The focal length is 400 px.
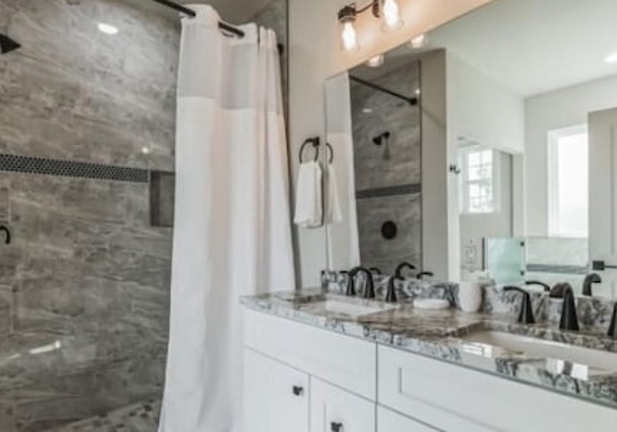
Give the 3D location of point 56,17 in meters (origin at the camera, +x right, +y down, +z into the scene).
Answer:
(-1.48, -1.18, 2.80)

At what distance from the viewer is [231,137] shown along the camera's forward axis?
246 centimetres

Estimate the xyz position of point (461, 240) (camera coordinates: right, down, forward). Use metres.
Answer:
(0.65, 0.10, 1.62)

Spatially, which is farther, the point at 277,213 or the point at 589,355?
the point at 277,213

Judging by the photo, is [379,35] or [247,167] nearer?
[379,35]

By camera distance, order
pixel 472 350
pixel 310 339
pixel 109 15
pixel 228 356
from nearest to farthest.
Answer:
pixel 472 350 < pixel 310 339 < pixel 228 356 < pixel 109 15

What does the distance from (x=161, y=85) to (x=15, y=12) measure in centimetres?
81

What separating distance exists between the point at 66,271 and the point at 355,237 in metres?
1.86

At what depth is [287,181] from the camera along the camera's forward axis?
2539mm

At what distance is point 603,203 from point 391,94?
1.08 m

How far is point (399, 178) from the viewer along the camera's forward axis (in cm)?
190

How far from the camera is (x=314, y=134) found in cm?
242

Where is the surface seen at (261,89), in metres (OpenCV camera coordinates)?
(-0.25, -0.73, 2.51)

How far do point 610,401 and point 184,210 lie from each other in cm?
206

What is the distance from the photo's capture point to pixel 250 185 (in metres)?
2.39

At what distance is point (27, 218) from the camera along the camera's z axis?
2658mm

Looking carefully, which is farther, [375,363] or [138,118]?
[138,118]

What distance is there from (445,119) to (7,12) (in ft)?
8.40

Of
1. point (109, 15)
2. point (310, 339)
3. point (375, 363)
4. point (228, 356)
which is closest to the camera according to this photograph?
point (375, 363)

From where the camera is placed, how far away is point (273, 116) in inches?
98.5

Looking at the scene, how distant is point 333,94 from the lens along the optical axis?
2.28 metres

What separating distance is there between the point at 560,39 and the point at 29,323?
3076mm

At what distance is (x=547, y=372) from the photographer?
0.77 m
